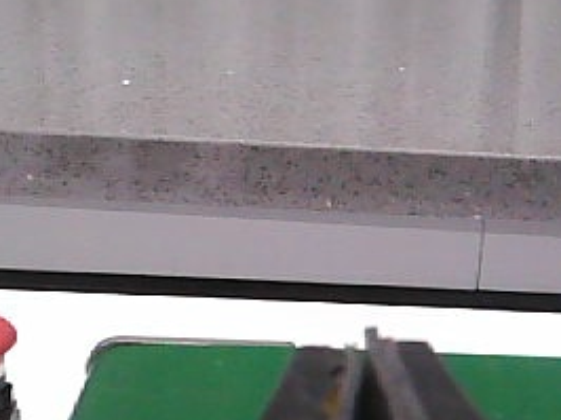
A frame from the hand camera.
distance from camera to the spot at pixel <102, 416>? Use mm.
367 mm.
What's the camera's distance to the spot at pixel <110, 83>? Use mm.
677 mm.
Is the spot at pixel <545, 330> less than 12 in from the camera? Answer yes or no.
No.
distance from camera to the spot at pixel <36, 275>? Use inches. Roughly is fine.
24 in.
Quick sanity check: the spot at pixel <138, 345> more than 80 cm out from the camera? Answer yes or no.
No.
